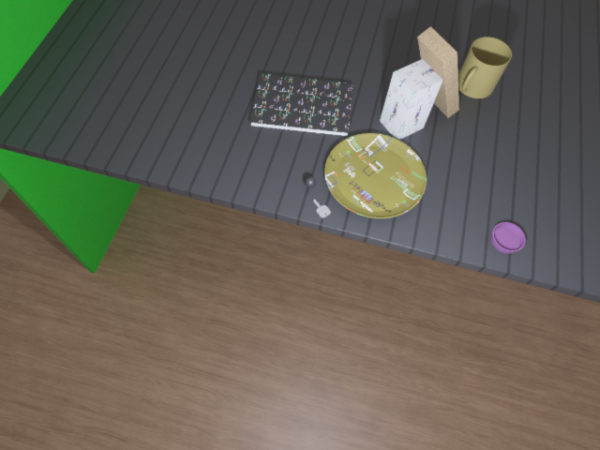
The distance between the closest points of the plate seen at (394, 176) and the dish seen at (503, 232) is 17 cm.
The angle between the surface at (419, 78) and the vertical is 90°.
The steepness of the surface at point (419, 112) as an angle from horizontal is 90°.
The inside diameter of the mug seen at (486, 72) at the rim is 10 cm.
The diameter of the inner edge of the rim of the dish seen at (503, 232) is 7 cm.
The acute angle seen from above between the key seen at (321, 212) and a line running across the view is 55°.
